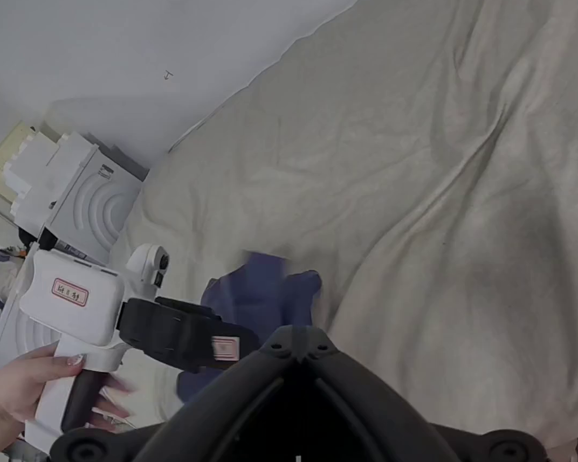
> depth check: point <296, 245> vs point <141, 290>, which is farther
point <296, 245>
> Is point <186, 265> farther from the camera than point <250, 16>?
no
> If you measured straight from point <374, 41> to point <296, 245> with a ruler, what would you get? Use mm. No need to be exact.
476 mm
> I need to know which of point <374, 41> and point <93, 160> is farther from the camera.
point <93, 160>
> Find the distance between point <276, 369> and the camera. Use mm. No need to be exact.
80 mm
